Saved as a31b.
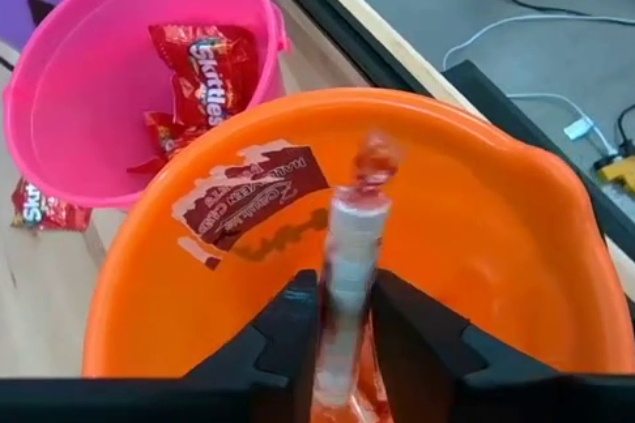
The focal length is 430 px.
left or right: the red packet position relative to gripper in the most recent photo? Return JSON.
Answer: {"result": "left"}
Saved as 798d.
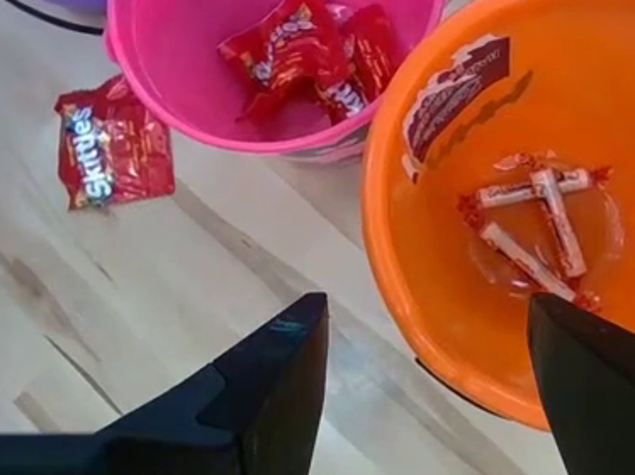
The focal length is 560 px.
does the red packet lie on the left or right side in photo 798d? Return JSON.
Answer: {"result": "left"}
